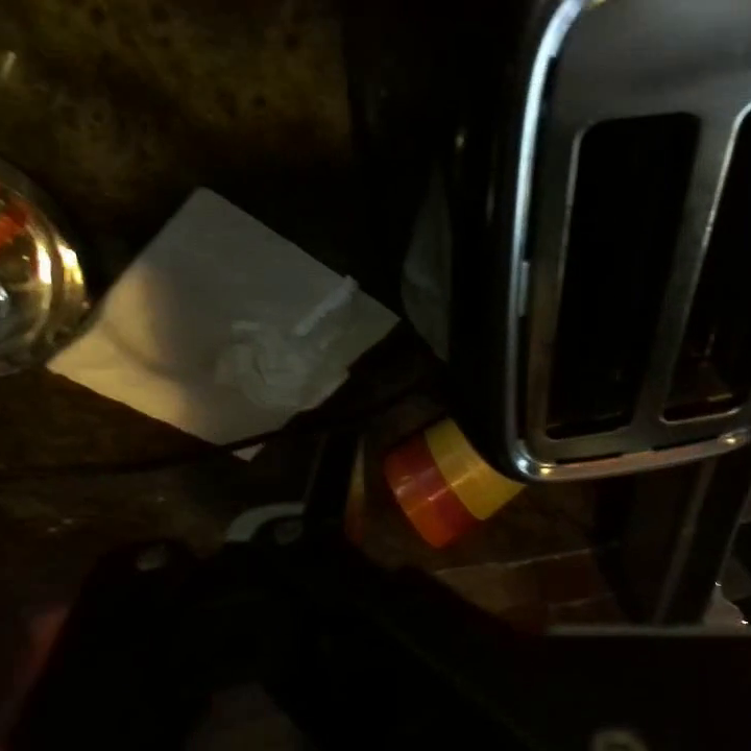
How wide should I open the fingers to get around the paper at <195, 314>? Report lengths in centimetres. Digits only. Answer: 13.5
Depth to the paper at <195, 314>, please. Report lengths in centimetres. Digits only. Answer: 44.7
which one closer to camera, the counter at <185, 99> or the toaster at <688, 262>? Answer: toaster
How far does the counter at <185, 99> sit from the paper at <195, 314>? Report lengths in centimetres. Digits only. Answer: 12.7
